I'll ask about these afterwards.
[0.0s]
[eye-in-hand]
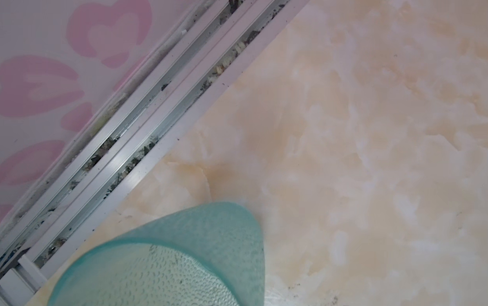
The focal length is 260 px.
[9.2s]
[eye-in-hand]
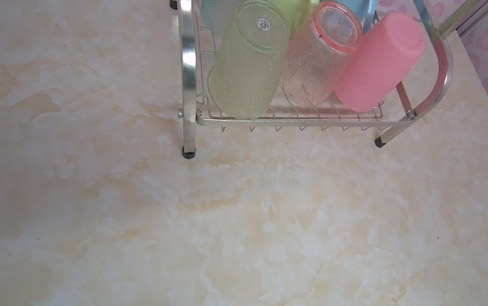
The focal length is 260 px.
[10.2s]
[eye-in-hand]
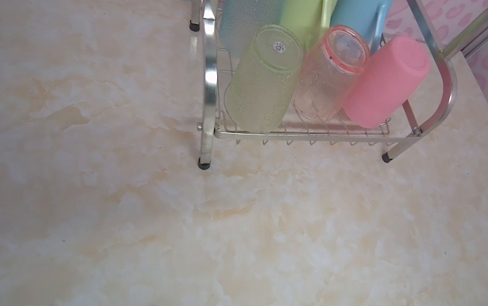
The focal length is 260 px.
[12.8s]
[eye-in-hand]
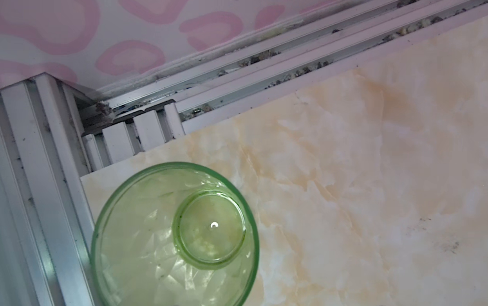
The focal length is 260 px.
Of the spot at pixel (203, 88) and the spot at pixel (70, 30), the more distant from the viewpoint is the spot at pixel (203, 88).
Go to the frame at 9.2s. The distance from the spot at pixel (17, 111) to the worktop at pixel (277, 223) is 31.0cm.
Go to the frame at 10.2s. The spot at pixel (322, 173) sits 39.1cm from the camera.
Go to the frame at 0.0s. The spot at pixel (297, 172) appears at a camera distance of 19.3cm.
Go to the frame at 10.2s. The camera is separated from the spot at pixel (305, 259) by 32.9cm.
